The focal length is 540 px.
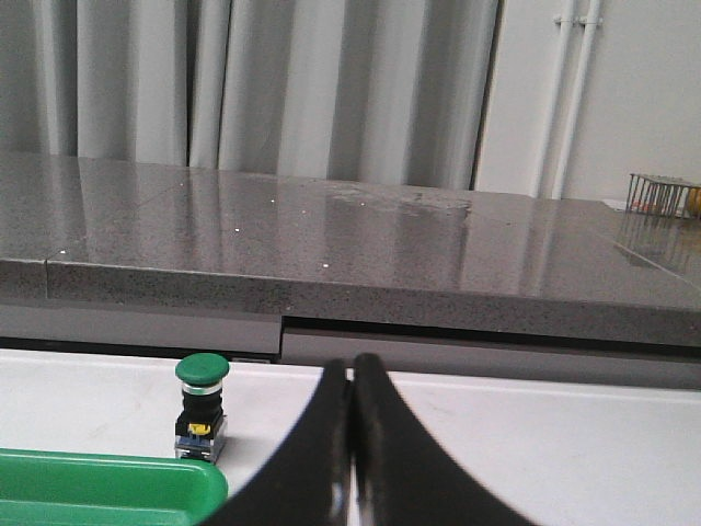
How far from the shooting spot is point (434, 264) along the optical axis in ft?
2.038

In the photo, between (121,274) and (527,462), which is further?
(121,274)

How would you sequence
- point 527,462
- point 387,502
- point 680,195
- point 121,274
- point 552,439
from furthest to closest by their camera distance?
point 680,195 → point 121,274 → point 552,439 → point 527,462 → point 387,502

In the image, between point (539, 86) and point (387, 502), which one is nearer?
point (387, 502)

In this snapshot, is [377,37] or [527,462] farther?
[377,37]

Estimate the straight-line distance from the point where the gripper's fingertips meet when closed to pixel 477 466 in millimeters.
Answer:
366

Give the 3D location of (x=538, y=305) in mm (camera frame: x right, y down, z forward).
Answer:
(191, 55, 541)

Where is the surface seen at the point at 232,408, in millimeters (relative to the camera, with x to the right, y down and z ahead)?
(-102, 142, 486)

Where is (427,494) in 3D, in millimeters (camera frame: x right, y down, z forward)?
(10, 30, 66)

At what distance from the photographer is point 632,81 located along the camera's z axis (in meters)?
1.086

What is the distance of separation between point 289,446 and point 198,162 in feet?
3.607

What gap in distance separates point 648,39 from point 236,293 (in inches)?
38.94

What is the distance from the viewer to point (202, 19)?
1.042 metres

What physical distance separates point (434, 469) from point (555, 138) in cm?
115.9

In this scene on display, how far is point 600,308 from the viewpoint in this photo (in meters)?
0.544

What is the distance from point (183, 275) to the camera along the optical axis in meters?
0.525

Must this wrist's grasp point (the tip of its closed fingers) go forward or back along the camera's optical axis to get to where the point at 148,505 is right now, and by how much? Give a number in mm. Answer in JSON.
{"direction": "forward", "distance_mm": 249}

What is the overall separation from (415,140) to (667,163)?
1.724 feet

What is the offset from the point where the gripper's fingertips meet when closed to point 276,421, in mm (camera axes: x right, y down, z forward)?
(-64, 117, 355)

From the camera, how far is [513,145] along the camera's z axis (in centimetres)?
113.4

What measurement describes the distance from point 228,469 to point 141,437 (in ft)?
0.266

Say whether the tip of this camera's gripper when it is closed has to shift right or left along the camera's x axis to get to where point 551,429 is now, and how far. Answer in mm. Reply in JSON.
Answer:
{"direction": "right", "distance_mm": 185}

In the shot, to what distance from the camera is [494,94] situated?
1109 millimetres

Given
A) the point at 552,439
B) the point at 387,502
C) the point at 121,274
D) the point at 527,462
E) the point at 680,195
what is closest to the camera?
the point at 387,502

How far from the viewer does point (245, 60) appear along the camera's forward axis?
1061 millimetres

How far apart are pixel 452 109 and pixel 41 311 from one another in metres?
0.867

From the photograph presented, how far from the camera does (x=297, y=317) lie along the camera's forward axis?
56.7 cm
